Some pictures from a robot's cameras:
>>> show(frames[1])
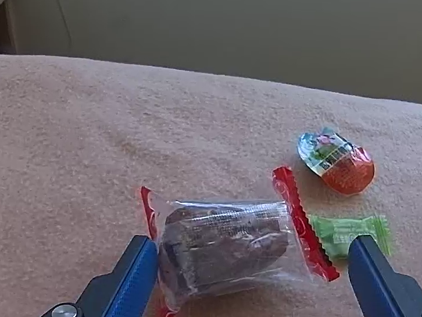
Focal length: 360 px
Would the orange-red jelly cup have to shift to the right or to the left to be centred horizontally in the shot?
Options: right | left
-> left
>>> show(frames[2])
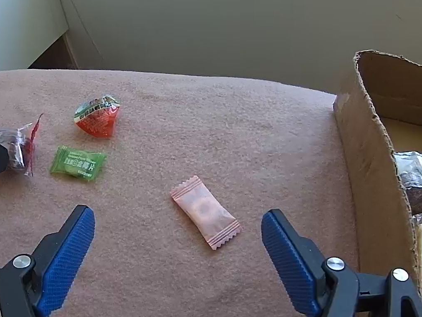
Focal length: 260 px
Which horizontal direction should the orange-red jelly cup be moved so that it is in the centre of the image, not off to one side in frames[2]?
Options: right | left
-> right
